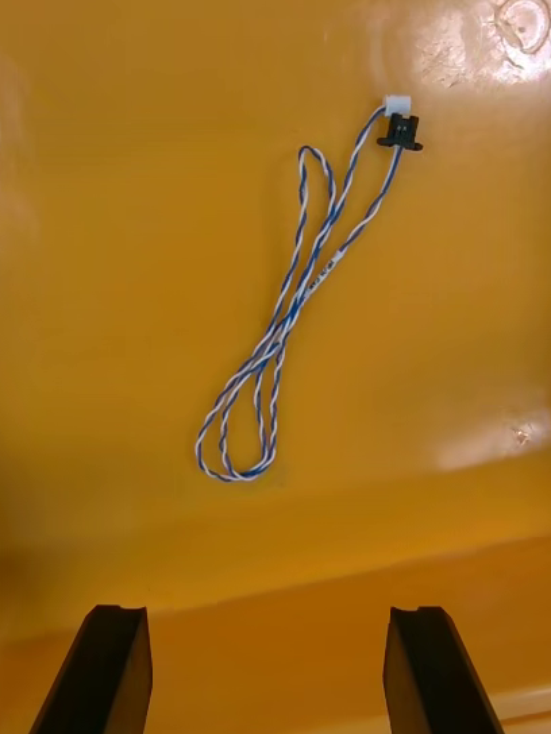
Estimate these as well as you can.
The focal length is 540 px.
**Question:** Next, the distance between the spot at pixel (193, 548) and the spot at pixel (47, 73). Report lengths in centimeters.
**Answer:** Straight line: 19.1 centimetres.

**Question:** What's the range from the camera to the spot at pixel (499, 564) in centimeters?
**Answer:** The spot at pixel (499, 564) sits about 24.5 centimetres away.

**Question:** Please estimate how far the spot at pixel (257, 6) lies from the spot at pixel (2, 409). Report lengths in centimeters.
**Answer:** About 16.8 centimetres apart.

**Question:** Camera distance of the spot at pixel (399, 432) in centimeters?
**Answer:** It's roughly 22.3 centimetres from the lens.

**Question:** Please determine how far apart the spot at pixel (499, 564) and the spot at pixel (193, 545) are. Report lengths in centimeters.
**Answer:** It's about 14.0 centimetres.

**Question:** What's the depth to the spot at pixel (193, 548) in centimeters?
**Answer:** 23.7 centimetres from the camera.

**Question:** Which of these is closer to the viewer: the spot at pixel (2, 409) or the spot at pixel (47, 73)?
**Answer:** That's the spot at pixel (47, 73).

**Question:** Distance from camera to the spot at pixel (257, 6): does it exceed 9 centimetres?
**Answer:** Yes

